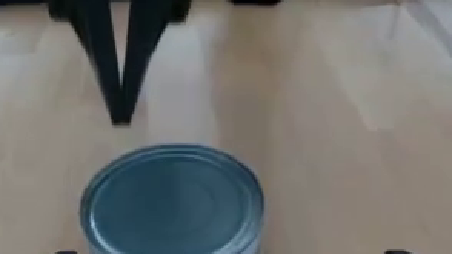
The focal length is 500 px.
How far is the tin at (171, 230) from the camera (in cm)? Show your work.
Real size ≈ 7.8 cm
Opposite edges: (83, 230), (262, 230)
Apparent size = 262 - 83 = 179 px
Distance from the camera = focal length × real size / apparent size = 500 × 7.8 / 179 = 21.8 cm
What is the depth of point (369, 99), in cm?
34.5
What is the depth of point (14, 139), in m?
0.33
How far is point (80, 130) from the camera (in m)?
0.33
